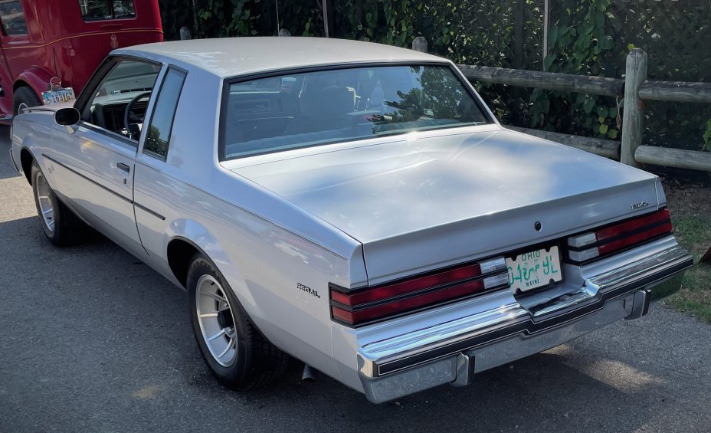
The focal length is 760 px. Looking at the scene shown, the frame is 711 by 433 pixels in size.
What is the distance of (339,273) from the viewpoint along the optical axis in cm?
277

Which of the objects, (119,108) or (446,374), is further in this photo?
(119,108)

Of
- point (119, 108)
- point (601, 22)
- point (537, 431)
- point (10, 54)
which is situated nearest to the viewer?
point (537, 431)

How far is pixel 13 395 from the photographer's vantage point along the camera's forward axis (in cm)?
377

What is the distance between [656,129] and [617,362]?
3.44 m

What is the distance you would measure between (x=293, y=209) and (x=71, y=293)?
8.71ft

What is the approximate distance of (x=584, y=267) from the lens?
129 inches

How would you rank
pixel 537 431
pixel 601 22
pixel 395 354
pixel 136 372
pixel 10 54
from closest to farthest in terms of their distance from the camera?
pixel 395 354 → pixel 537 431 → pixel 136 372 → pixel 601 22 → pixel 10 54

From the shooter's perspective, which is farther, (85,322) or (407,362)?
(85,322)

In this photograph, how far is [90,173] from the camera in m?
4.80

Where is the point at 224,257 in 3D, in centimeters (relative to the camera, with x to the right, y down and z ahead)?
(-58, 18, 340)

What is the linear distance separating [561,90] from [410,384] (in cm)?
483

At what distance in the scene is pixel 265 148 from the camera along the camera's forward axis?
3.74 metres

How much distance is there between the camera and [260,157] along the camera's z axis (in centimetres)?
366

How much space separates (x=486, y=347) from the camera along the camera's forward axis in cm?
294

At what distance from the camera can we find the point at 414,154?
3.76 meters

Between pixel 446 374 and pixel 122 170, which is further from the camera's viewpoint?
pixel 122 170

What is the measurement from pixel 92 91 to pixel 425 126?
2366mm

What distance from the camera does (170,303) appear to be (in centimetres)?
486

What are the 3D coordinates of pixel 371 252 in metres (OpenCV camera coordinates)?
(0.06, 0.13, 2.76)

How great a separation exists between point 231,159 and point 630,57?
3836 millimetres

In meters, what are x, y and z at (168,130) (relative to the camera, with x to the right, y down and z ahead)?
(-0.98, -0.45, 3.98)

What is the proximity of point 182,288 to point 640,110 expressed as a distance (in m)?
4.04
